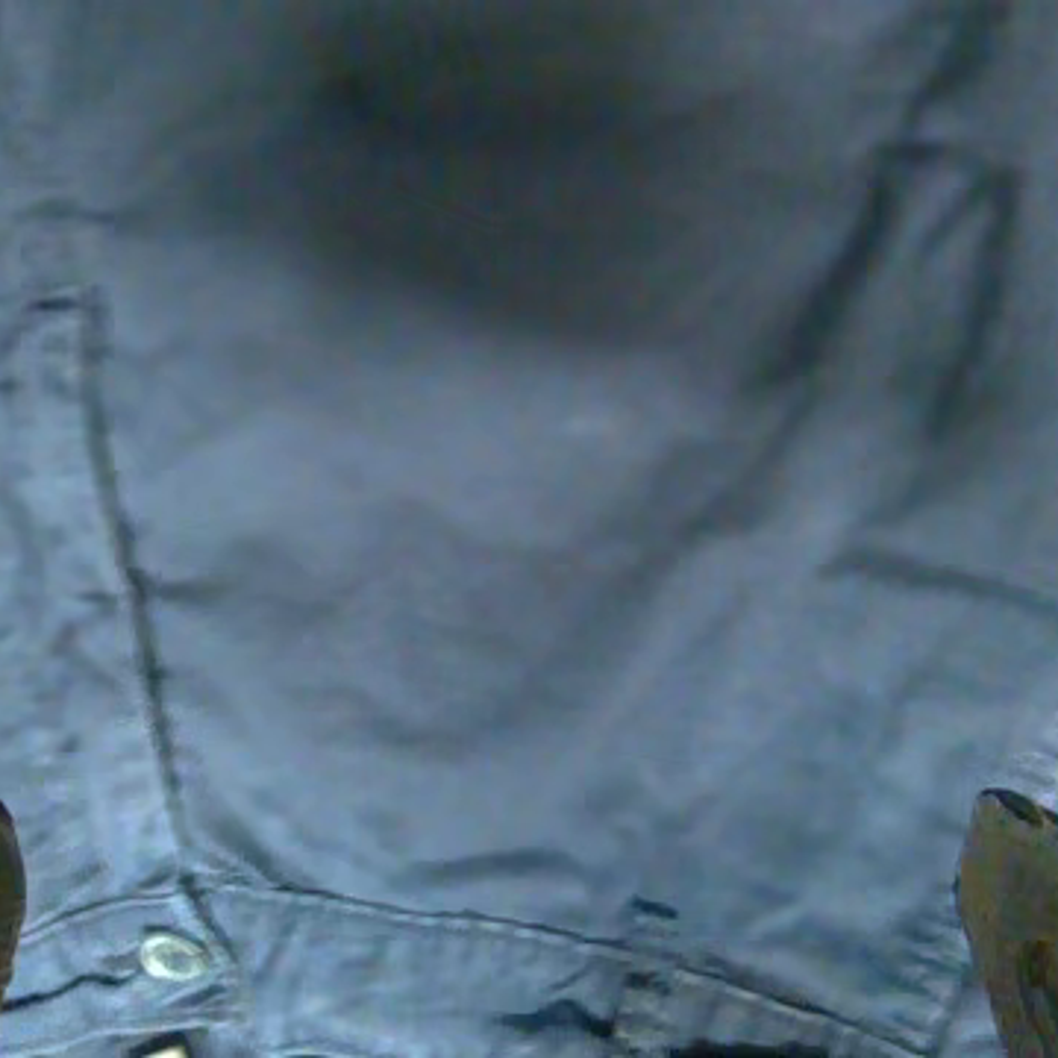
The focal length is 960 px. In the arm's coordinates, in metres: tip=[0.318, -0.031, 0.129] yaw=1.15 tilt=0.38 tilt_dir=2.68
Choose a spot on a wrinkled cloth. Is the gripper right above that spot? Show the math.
Wrinkled cloth: pixel (468, 456)
Where the gripper would land: (475, 641)
Error right in the picture ≈ -0.003 m
Error up in the picture ≈ 0.045 m
Picture right, in the arm's axes = (cos(yaw), sin(yaw)) = (cos(1.15), sin(1.15)) = (0.408, 0.913)
Picture up, in the arm's axes = (-sin(yaw), cos(yaw)) = (-0.913, 0.408)
Move = error right × picture right + error up × picture up = -0.003 × (0.408, 0.913) + 0.045 × (-0.913, 0.408) = (-0.042, 0.016) m
Goal = tip + move = (0.318, -0.031) + (-0.042, 0.016) = (0.276, -0.015) m
Distance to move = √((-0.042)² + 0.016²) = 0.045 m
Lined up (within 0.02 m)? 0.045 ≥ 0.02, so no
